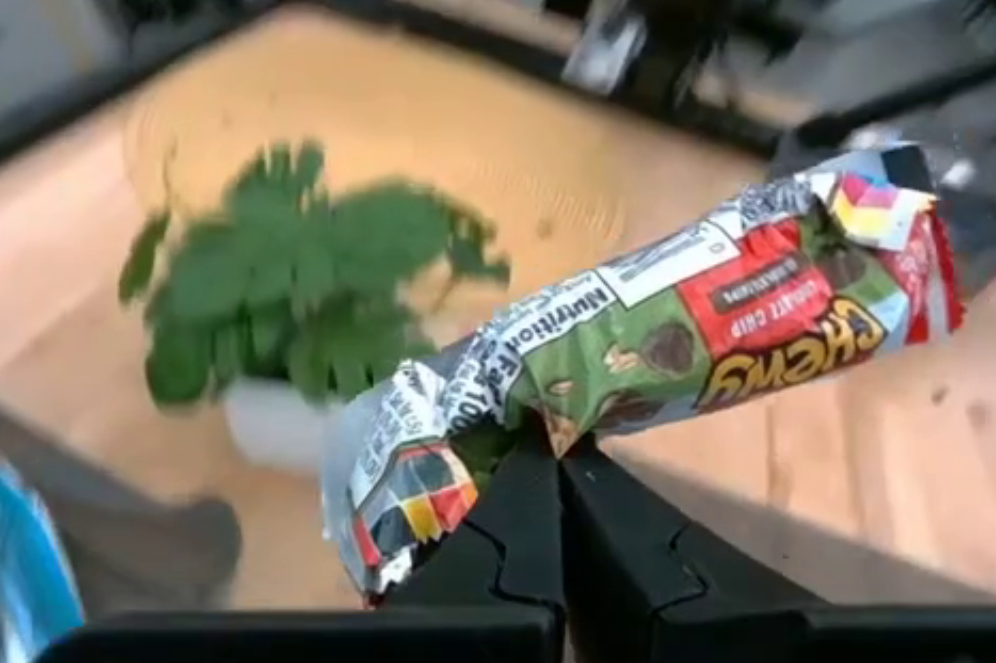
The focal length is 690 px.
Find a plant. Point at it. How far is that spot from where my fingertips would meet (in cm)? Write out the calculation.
Where the fingertips would meet: pixel (545, 456), depth ≈ 11.0 cm
Plant: pixel (274, 305), depth ≈ 21.7 cm
Ahead = object depth - fingertip depth = 21.7 - 11.0 = 10.7 cm
Right of the fingertips ≈ -7.5 cm
Down from the fingertips ≈ -2.8 cm
Total distance = √(ahead² + right² + down²) = √(10.7² + (-7.5)² + (-2.8)²) = 13.4 cm
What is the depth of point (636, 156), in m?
0.601
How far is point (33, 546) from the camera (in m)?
0.254
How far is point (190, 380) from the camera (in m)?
0.222
